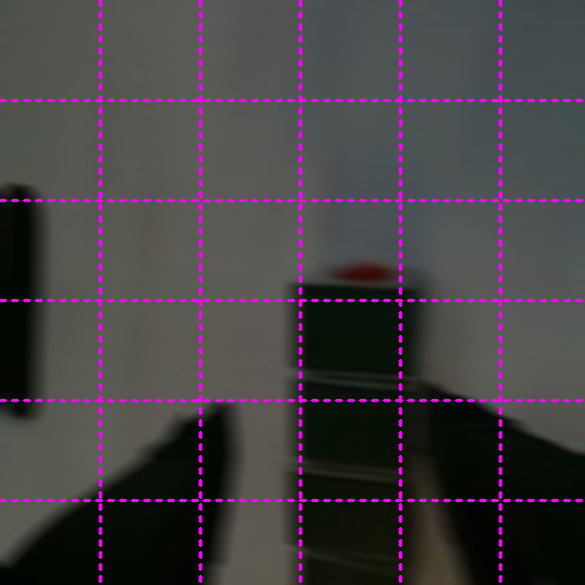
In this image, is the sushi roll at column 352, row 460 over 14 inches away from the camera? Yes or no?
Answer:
No
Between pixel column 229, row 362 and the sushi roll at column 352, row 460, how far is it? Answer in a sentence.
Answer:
The Euclidean distance from the sushi roll at column 352, row 460 to pixel column 229, row 362 measures 2.6 inches.
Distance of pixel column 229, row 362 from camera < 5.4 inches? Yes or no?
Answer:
No
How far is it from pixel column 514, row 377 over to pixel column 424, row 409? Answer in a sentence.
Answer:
A straight line from pixel column 514, row 377 to pixel column 424, row 409 would be 2.3 inches long.
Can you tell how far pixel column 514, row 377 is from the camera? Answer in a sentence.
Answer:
Pixel column 514, row 377 has a depth from the camera of 7.2 inches.
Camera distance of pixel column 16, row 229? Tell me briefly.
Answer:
The camera depth at pixel column 16, row 229 is 9.4 inches.
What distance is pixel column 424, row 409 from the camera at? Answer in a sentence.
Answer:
Pixel column 424, row 409 appears at a camera distance of 5.5 inches.
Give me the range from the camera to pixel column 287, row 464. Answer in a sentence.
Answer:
Pixel column 287, row 464 has a depth from the camera of 8.2 inches.
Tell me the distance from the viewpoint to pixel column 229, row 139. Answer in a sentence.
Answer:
The distance between the lens and pixel column 229, row 139 is 8.1 inches.
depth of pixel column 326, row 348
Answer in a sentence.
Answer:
The camera's distance to pixel column 326, row 348 comes out to 6.5 inches.
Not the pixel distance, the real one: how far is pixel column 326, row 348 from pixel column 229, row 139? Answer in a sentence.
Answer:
The straight-line distance between pixel column 326, row 348 and pixel column 229, row 139 is 2.9 inches.
